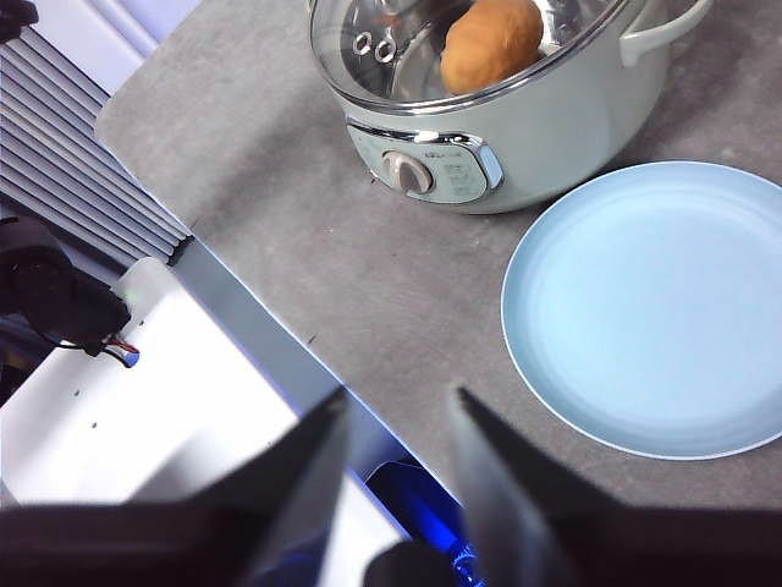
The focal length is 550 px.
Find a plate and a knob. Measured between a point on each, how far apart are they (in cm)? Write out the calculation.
Plate: pixel (642, 287), depth ~ 37.0 cm
Knob: pixel (408, 174), depth ~ 38.3 cm
Difference in the image plane ~ 17.5 cm
Depth difference = 38.3 - 37.0 = 1.3 cm
Total distance = sqrt(difference in the image plane**2 + depth difference**2) = sqrt(17.5**2 + 1.3**2) = 17.5 cm
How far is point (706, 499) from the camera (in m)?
0.311
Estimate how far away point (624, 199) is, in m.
0.395
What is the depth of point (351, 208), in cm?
50.9
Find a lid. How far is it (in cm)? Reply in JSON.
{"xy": [375, 48], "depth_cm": 45.6}
